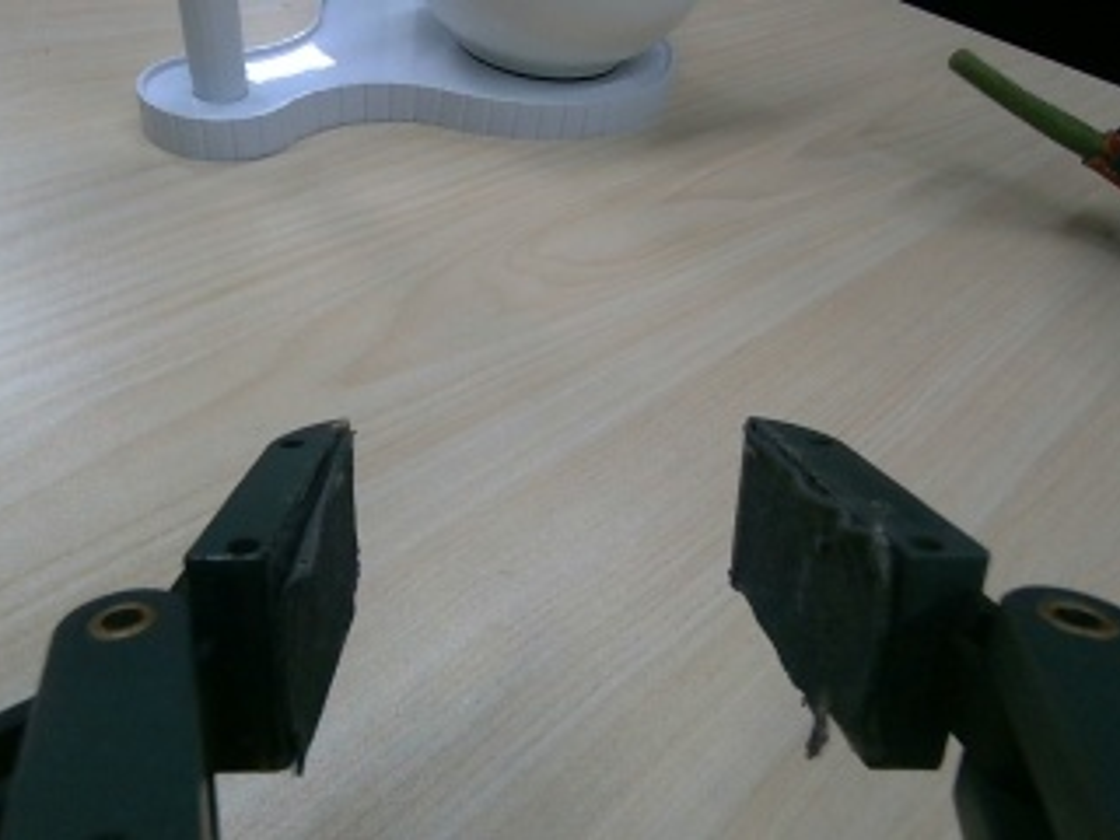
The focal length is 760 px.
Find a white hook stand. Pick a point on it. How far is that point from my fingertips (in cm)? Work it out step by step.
Where the fingertips would meet: pixel (550, 470), depth ≈ 11.4 cm
White hook stand: pixel (376, 68), depth ≈ 30.5 cm
Forward = object depth - fingertip depth = 30.5 - 11.4 = 19.1 cm
Right of the fingertips ≈ -5.4 cm
Down from the fingertips ≈ -14.9 cm
Distance = √(forward² + right² + down²) = √(19.1² + (-5.4)² + (-14.9)²) = 24.8 cm
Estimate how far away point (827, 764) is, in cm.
14.7
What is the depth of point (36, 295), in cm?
21.1
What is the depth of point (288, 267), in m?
0.234
